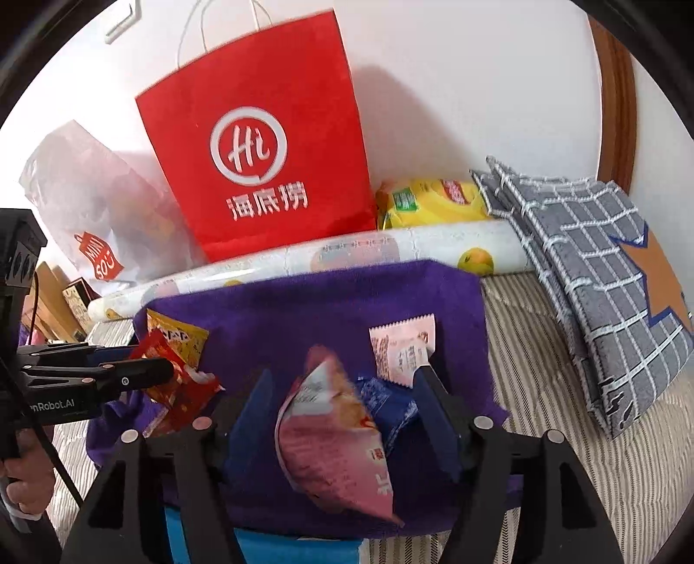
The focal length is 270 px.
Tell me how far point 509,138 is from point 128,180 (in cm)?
54.6

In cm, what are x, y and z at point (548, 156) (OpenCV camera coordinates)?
(33.6, -23.7, 28.9)

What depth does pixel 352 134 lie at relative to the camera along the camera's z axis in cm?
20.7

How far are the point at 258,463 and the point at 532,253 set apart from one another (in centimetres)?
29.9

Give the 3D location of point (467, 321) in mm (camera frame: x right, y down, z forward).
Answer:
(94, 15, 186)

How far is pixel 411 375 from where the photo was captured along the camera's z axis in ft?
0.550

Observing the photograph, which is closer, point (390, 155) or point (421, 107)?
point (421, 107)

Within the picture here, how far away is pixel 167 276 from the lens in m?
0.314

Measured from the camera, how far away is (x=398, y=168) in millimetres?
346

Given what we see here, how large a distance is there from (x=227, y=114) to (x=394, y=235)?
20.6cm

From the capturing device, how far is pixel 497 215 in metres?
0.262

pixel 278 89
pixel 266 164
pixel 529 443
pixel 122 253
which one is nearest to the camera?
pixel 529 443

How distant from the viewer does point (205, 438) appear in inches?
2.52

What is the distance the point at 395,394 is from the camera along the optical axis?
0.157 m

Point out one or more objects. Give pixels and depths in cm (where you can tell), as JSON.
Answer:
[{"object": "grey checked cushion", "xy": [599, 269]}, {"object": "rolled fruit-print mat", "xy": [347, 254], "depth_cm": 24.7}, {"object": "striped bed", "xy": [564, 417]}]

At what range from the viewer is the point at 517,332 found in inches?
7.92

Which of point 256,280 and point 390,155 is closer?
point 256,280

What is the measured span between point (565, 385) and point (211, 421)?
0.239 meters
